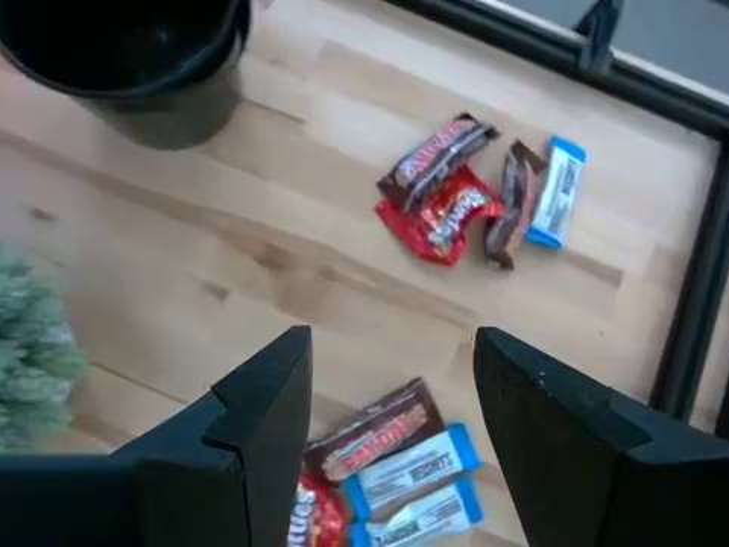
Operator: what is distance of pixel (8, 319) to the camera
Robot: 0.258m.
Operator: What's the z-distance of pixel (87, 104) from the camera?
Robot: 0.280m.
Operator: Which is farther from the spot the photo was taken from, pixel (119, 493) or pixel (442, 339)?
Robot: Pixel (442, 339).
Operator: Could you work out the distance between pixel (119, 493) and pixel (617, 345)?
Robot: 0.407m.
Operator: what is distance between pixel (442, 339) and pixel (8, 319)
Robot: 0.274m.
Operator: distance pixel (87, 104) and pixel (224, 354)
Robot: 0.184m.
